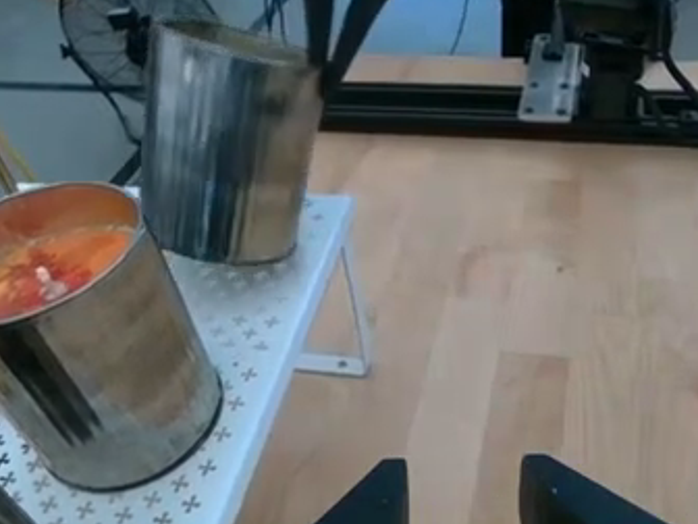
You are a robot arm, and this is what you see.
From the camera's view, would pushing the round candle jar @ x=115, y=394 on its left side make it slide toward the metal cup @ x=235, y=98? Yes
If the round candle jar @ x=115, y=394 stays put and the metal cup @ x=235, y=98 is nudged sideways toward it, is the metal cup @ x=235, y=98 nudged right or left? Left
